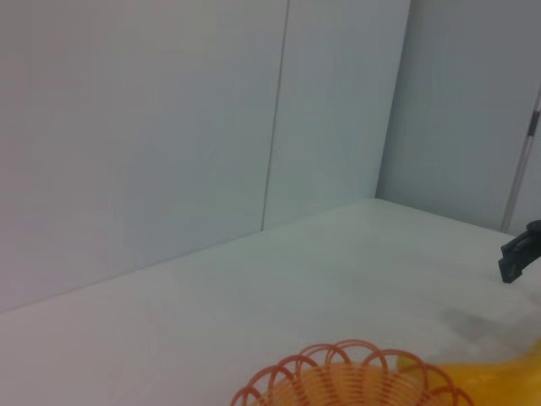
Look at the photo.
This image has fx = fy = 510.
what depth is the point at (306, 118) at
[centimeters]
~76.8 centimeters
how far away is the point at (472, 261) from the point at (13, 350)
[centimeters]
~59.4 centimeters
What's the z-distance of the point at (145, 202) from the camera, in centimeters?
~55.9 centimeters
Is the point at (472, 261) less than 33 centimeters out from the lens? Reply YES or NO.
NO
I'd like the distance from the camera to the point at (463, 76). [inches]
~36.9 inches
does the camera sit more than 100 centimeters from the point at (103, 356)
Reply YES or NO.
NO
